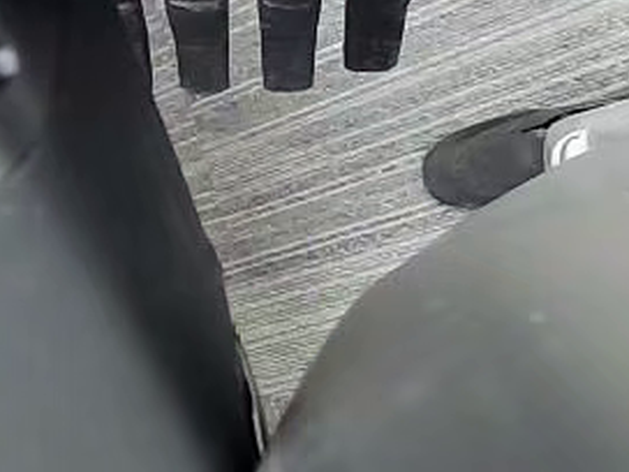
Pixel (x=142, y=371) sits 6.5 centimeters from the camera.
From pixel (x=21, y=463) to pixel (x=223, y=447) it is 2.1 centimeters.
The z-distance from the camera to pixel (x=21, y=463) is 6.5 centimeters.
